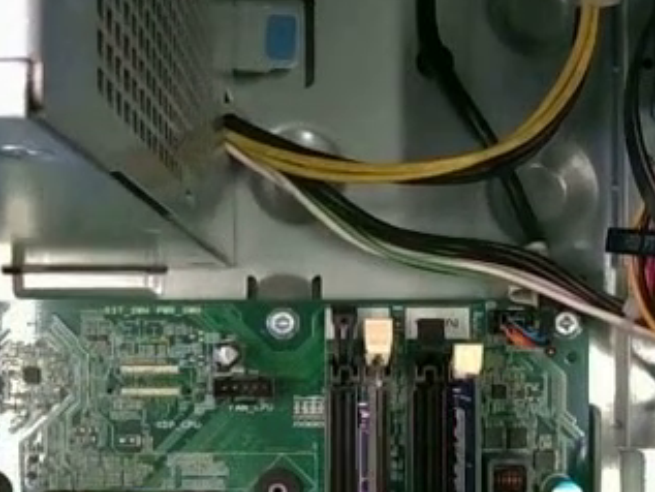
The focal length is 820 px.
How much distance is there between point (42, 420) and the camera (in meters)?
0.21

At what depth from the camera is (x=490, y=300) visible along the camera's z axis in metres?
0.21

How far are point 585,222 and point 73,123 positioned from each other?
6.56 inches

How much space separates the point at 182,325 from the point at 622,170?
4.80 inches

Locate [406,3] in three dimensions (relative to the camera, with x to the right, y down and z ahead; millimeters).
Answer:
(21, -64, 229)

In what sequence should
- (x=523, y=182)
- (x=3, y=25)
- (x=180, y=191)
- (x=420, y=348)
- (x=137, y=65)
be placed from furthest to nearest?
(x=523, y=182) > (x=420, y=348) > (x=180, y=191) > (x=137, y=65) > (x=3, y=25)

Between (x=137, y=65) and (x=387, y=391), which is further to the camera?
(x=387, y=391)

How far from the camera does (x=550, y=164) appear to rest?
223 mm

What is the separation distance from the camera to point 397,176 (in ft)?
0.63

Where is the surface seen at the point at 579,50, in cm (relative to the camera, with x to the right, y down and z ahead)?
(5.3, -4.1, 17.8)

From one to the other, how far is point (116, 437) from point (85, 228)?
0.08 m

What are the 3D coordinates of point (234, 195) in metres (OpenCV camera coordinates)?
(-0.025, -0.013, 0.222)

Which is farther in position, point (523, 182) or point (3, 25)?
point (523, 182)

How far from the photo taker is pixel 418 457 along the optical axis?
0.652 ft

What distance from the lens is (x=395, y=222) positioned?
0.708ft

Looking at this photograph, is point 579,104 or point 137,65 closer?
point 137,65

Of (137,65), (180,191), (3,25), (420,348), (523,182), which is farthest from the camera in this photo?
(523,182)

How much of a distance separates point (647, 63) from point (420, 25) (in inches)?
2.33

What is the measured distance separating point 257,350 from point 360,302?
0.03 m

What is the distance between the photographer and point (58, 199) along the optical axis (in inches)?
4.49

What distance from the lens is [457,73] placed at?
226mm

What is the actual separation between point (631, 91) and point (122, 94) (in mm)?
96

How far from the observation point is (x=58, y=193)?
0.355ft
